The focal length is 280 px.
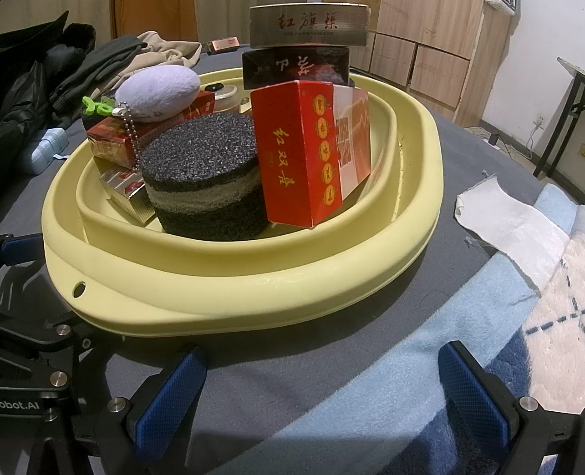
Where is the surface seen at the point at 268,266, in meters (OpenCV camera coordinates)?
(-0.009, 0.011, 0.106)

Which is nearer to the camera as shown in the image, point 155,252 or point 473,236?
point 155,252

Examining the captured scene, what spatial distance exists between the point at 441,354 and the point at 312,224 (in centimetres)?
6.9

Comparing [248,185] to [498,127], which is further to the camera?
[498,127]

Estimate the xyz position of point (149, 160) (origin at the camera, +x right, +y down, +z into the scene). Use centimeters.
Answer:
(-6.8, -3.7, 11.8)

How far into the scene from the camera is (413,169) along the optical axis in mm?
128

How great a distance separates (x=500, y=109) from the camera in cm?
124.4

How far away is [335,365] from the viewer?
9.9cm

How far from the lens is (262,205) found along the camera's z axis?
12.7 centimetres

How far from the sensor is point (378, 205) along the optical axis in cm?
11.4

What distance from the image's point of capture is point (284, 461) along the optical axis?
74 mm

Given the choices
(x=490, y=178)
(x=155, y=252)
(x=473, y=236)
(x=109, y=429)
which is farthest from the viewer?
(x=490, y=178)

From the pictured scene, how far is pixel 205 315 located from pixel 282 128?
66 mm

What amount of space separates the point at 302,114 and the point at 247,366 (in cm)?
9.3

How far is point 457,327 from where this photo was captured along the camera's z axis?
9.8 cm

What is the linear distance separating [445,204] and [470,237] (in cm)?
2.7

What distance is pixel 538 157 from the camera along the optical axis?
1.132 meters

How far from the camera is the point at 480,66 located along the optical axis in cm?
103.1

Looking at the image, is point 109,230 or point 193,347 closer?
point 193,347

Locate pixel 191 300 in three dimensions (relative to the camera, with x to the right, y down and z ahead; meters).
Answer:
(-0.032, 0.019, 0.082)

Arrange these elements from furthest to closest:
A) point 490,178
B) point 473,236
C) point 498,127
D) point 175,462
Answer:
1. point 498,127
2. point 490,178
3. point 473,236
4. point 175,462

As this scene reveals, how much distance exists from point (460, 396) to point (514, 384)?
0.035 meters

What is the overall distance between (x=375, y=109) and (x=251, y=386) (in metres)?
0.177
